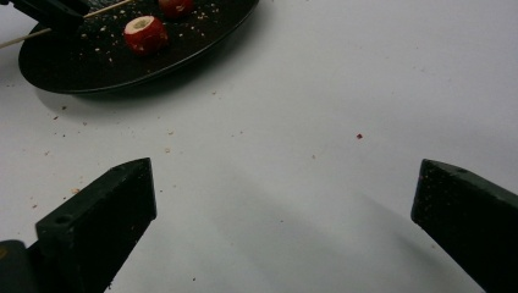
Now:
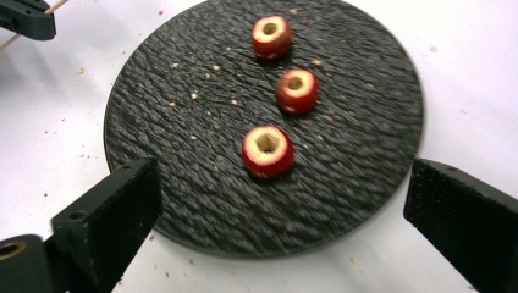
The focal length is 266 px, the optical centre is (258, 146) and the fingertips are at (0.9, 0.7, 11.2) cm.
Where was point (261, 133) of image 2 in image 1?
[138, 20]
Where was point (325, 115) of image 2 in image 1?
[199, 17]
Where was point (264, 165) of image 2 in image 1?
[135, 33]
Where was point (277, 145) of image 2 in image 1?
[148, 22]
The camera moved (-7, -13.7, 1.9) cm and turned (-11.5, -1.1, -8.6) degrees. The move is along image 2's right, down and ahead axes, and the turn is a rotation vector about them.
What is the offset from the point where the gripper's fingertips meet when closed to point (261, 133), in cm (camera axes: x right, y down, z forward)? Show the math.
Match in image 1: (138, 20)
Lens distortion: small
Without the rotation = (138, 20) rotated by (11.5, 1.1, 8.6) degrees = (155, -71)
Disparity in y = -71 − 133 = -204 px
Pixels from centre = -71 − 146 = -217 px
Depth = (focal length × move down − pixels from centre × move ahead) ÷ disparity = (266 × (-13.7) − (-217) × 1.9) ÷ (-204) = (-3644.2 − (-412.3)) ÷ (-204) = -3231.9 ÷ (-204) = 15.8 cm
Right of the camera = (x − centre x) × depth ÷ focal length = (261 − 258) × 15.8 ÷ 266 = 0.2 cm
Down from the camera = (y − centre y) × depth ÷ focal length = (133 − 146) × 15.8 ÷ 266 = -0.8 cm
Offset = (right, down, depth) − fingertips = (0.2, -0.8, 15.8) − (0.9, 0.7, 11.2) = (-0.7, -1.5, 4.6) cm
Would the fingertips close on that exact spot? no
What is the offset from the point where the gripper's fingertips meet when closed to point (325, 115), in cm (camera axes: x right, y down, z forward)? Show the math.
Match in image 1: (199, 17)
Lens distortion: small
Without the rotation = (199, 17) rotated by (11.5, 1.1, 8.6) degrees = (224, -65)
Disparity in y = -65 − 115 = -180 px
Pixels from centre = -65 − 146 = -211 px
Depth = (focal length × move down − pixels from centre × move ahead) ÷ disparity = (266 × (-13.7) − (-211) × 1.9) ÷ (-180) = (-3644.2 − (-400.9)) ÷ (-180) = -3243.3 ÷ (-180) = 18.0 cm
Right of the camera = (x − centre x) × depth ÷ focal length = (325 − 258) × 18.0 ÷ 266 = 4.5 cm
Down from the camera = (y − centre y) × depth ÷ focal length = (115 − 146) × 18.0 ÷ 266 = -2.1 cm
Offset = (right, down, depth) − fingertips = (4.5, -2.1, 18.0) − (0.9, 0.7, 11.2) = (3.6, -2.8, 6.8) cm
Would the fingertips close on that exact spot? no
